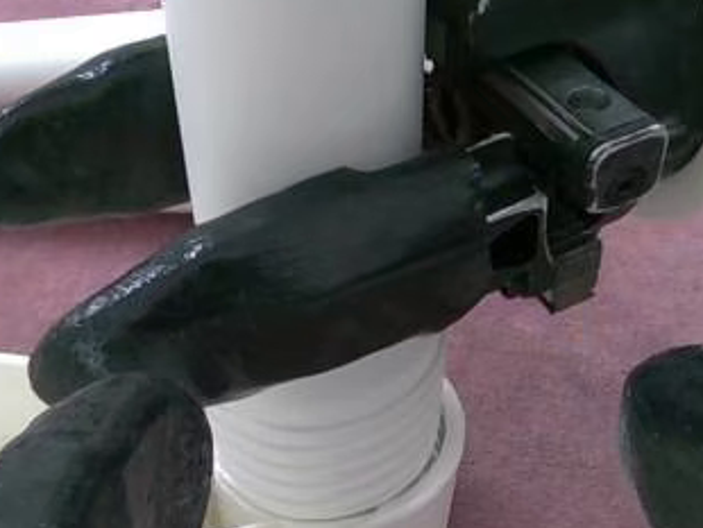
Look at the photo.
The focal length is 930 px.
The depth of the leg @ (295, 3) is 0.113 meters.
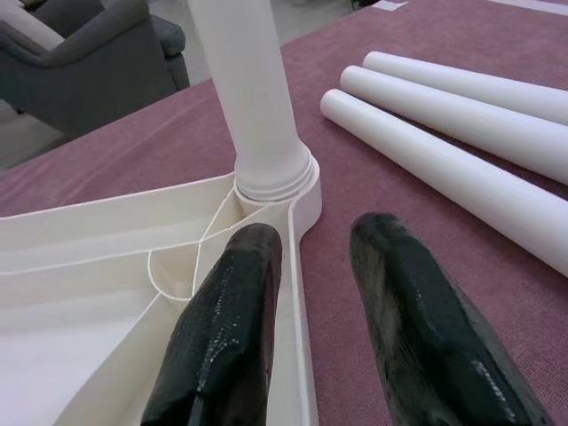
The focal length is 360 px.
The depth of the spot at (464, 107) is 0.264 meters.
